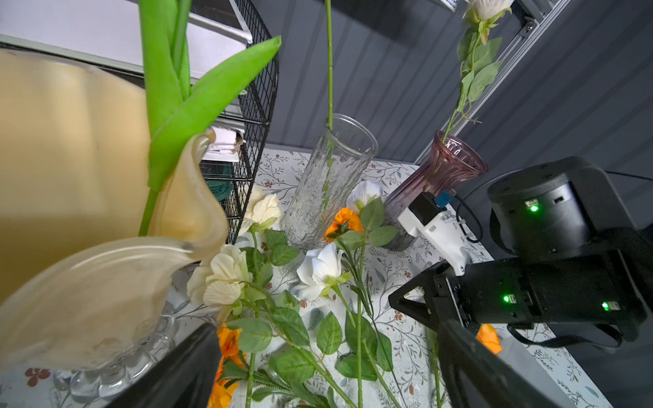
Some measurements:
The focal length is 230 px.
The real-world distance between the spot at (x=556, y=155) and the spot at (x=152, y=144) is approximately 76.4 cm.
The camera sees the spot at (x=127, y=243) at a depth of 7.5 cm.
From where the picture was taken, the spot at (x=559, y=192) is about 17.0 cm away.
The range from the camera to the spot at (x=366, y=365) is 30.4 cm.
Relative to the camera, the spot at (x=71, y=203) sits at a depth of 14.7 cm.
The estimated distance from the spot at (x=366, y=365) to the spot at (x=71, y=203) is 33.6 cm.
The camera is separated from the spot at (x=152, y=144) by 12.7 cm.
